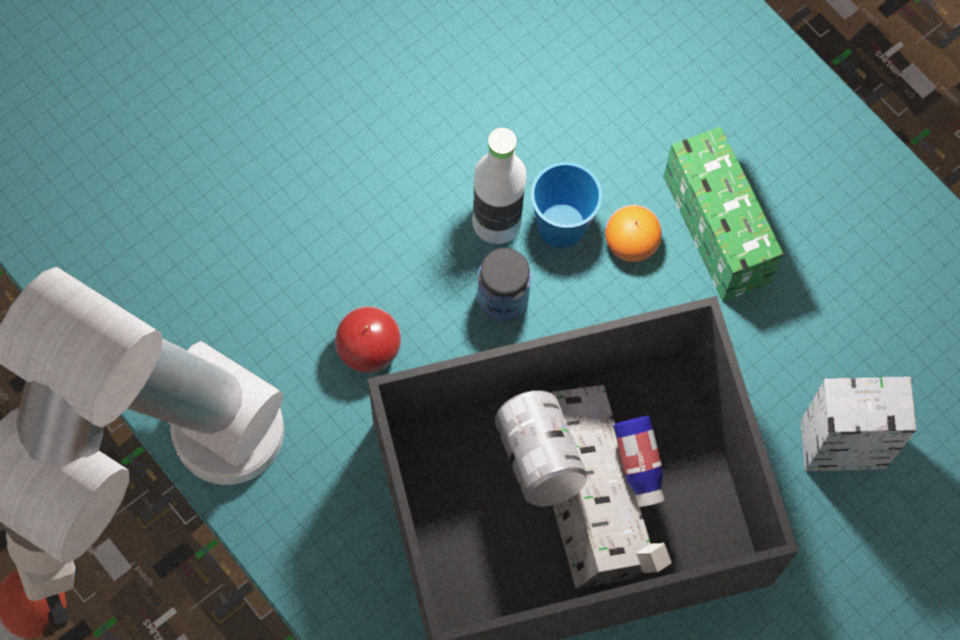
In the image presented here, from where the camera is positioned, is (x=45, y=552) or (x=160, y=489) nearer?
(x=45, y=552)

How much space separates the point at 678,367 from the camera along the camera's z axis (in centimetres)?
231.9

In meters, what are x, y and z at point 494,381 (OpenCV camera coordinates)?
(0.017, 0.070, 2.227)

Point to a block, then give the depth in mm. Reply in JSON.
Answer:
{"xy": [653, 558], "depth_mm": 2141}

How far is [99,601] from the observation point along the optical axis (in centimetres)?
313.9

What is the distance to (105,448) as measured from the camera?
3.226m

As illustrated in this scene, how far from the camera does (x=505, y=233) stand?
7.693 ft

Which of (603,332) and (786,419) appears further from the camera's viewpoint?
(786,419)

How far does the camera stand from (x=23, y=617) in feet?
6.370

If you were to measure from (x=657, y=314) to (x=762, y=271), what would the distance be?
0.201 meters

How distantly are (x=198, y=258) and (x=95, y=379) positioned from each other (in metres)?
0.732

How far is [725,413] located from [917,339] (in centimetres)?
28.3

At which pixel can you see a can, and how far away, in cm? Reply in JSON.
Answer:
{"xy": [541, 448], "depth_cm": 212.1}

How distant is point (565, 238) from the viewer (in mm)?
2329

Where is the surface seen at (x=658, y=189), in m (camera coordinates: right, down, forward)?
(0.220, -0.161, 2.401)

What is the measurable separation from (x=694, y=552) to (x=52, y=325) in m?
0.891

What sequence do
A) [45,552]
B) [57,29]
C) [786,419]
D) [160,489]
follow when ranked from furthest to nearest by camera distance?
[160,489], [57,29], [786,419], [45,552]

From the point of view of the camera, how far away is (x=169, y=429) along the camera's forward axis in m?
2.285

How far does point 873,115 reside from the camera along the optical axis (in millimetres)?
2440
